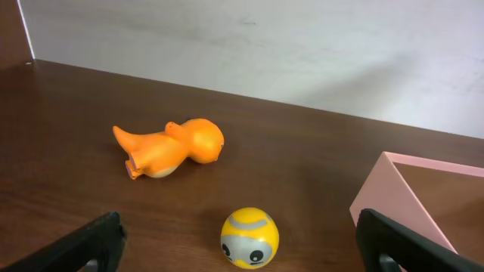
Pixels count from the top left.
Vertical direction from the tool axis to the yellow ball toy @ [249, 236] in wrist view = down
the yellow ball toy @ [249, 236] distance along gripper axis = 91 mm
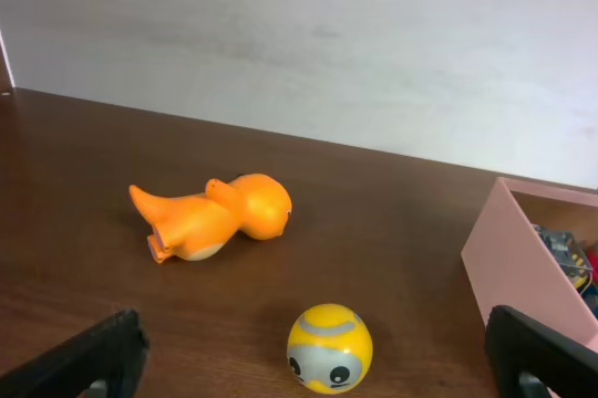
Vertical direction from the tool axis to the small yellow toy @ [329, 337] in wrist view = down
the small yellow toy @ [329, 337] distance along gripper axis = 93 mm
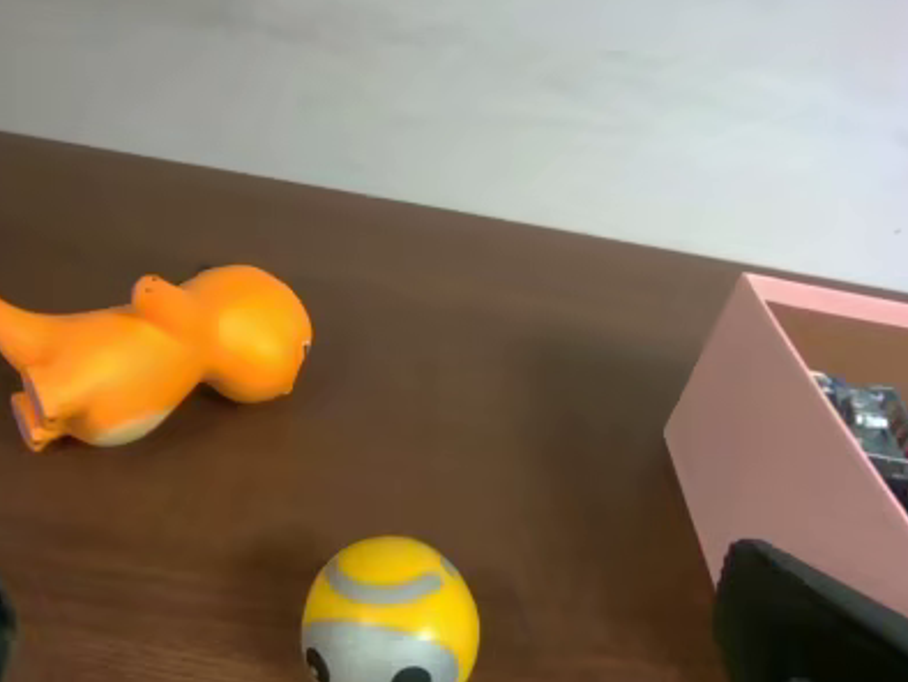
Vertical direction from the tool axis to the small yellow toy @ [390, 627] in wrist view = down
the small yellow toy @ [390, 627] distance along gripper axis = 87 mm
